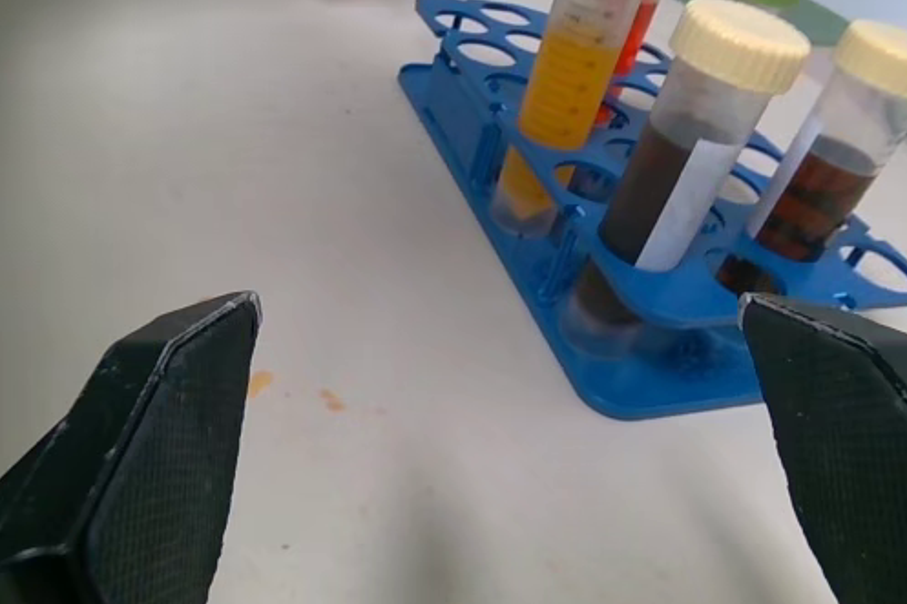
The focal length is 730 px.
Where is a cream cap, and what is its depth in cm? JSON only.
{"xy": [734, 42], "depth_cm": 18.1}
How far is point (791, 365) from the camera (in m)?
0.089
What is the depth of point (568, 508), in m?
0.199
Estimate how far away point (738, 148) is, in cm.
20.3
